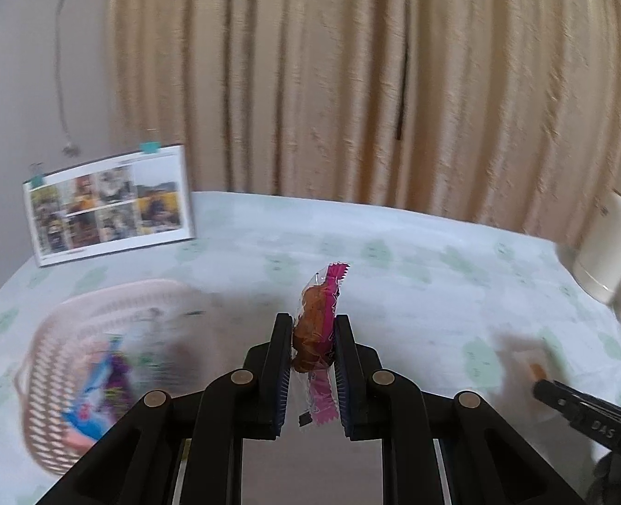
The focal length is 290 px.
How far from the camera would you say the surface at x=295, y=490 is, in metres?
0.148 metres.
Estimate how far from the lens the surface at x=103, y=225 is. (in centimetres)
34.4 centimetres.
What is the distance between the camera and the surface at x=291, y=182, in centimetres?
86.4 centimetres.
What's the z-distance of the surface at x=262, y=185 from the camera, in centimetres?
89.2 centimetres.
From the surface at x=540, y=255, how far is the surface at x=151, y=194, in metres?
0.674 metres.
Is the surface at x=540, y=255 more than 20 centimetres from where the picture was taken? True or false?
True.
